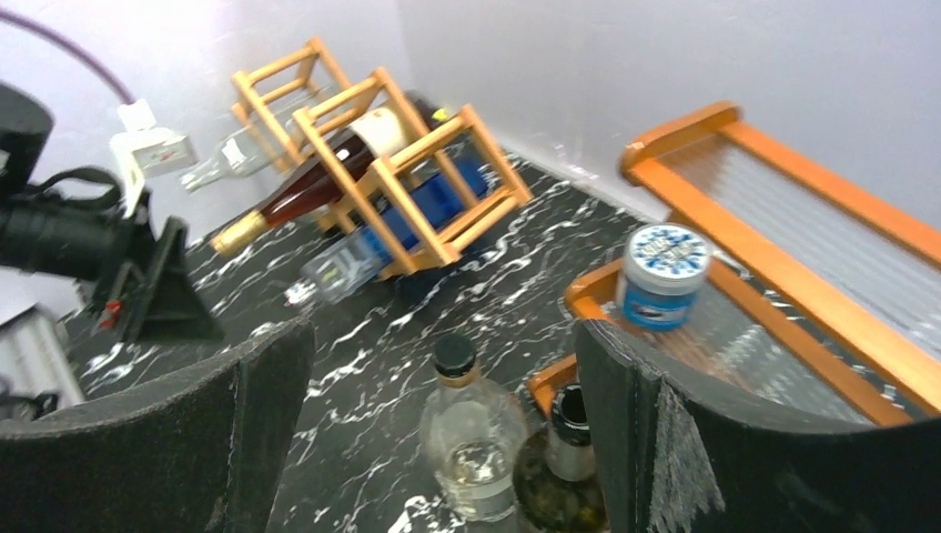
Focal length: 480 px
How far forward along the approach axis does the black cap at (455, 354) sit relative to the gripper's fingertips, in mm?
72 mm.

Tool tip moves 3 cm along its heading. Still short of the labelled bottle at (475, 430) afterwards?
Yep.

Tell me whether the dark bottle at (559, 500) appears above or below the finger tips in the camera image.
Below.

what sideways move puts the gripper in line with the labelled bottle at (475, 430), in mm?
Right by 12 mm.

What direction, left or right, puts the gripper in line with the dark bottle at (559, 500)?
Right.

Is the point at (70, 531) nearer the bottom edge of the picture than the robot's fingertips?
Yep.

